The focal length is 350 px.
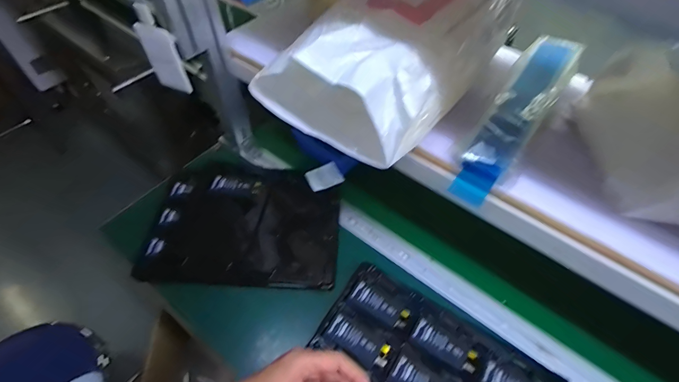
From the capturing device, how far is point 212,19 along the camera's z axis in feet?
1.80

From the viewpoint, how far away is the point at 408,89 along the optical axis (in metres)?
0.38

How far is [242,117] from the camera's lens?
27.89 inches

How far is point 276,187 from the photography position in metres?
0.68

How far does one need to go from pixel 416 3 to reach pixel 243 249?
0.45m

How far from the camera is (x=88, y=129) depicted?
1.39 m

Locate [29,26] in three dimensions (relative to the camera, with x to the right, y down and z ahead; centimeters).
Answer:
(-126.2, -66.8, 143.3)

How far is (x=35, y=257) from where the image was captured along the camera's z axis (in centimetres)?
155.2

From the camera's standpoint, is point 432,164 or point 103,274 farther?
point 103,274

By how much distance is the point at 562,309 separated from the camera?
619mm

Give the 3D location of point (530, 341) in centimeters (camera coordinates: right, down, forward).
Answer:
(29.5, 23.2, 54.2)

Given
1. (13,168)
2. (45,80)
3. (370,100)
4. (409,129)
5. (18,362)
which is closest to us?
(370,100)

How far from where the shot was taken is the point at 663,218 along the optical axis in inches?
14.87

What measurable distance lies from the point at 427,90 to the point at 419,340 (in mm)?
357

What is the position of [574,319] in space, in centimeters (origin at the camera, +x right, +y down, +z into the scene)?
(40.6, 22.2, 60.8)

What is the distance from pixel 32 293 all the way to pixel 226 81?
5.435 feet

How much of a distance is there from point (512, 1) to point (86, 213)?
1.77 meters

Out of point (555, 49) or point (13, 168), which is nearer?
point (555, 49)

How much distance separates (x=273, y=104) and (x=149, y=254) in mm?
335

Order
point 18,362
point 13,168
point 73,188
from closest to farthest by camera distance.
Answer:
point 18,362, point 13,168, point 73,188

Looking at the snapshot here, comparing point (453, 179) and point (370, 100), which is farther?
point (453, 179)

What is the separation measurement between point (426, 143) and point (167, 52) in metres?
0.41

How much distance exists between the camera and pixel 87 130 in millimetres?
1405
